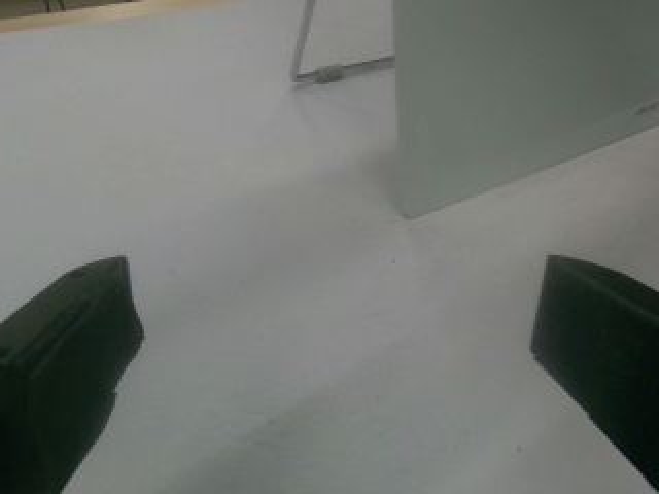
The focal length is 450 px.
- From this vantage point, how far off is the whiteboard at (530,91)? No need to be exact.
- Roughly 9 inches
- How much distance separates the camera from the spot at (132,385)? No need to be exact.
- Roughly 6 inches
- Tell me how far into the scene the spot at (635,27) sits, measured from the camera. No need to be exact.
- Roughly 10 inches
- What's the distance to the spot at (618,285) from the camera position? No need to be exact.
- Roughly 3 inches
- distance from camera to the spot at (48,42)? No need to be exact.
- Roughly 13 inches
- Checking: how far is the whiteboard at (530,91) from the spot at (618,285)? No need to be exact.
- Roughly 7 inches
